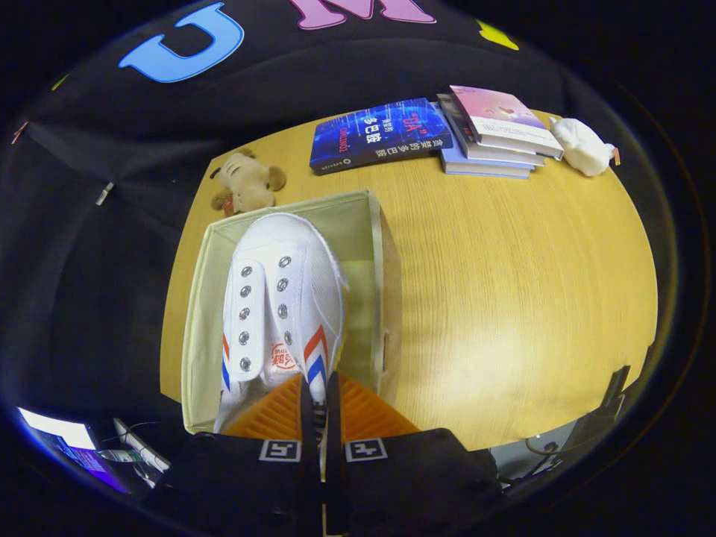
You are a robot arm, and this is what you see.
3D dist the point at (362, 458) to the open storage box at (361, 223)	0.21 meters
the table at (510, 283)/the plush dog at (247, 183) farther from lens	the plush dog
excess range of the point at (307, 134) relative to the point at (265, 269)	0.37 meters
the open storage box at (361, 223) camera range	0.23 meters
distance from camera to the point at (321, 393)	0.12 meters
